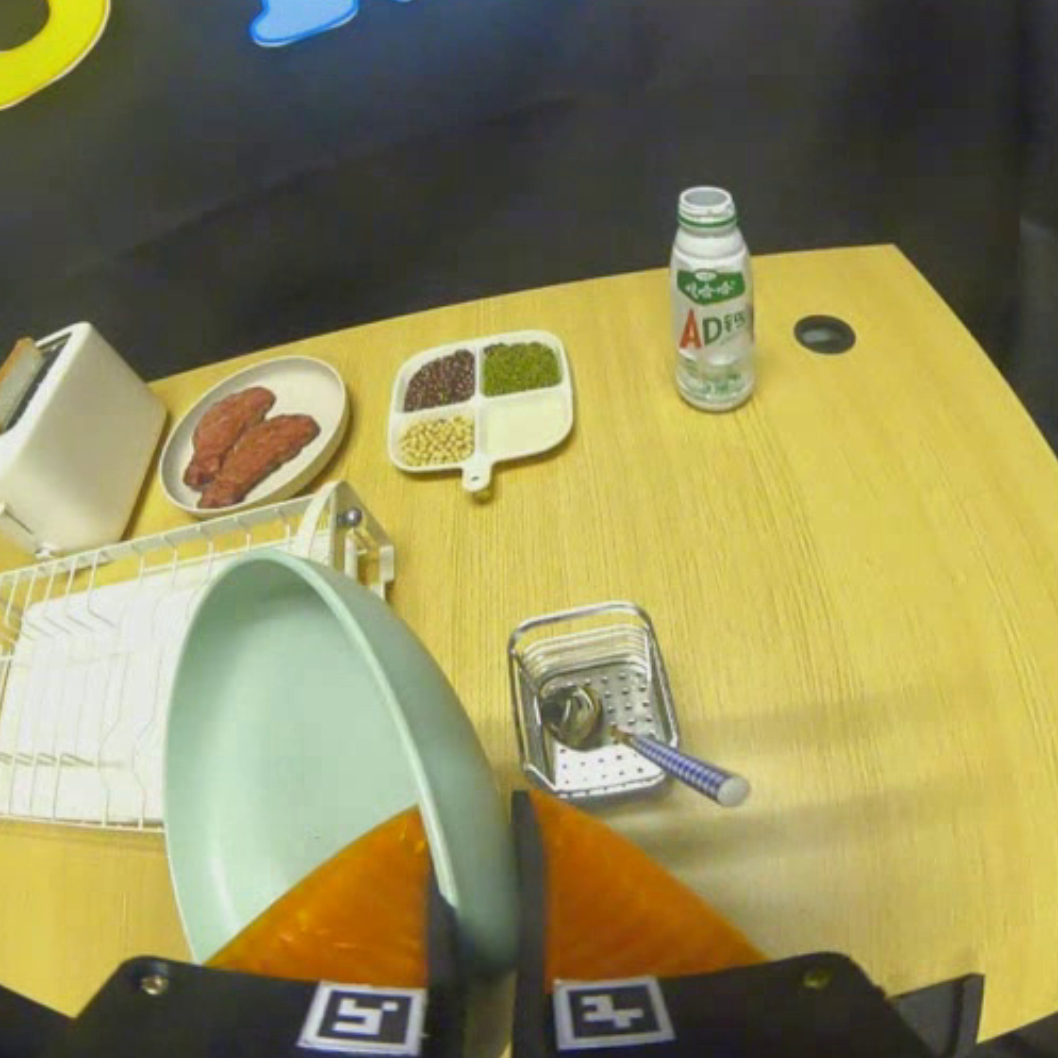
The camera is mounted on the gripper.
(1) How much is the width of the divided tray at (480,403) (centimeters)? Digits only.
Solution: 16.0
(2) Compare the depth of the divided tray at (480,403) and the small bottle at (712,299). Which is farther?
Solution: divided tray
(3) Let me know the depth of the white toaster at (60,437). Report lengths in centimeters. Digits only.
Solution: 52.3
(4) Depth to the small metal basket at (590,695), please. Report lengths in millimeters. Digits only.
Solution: 371
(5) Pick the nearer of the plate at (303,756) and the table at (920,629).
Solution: plate
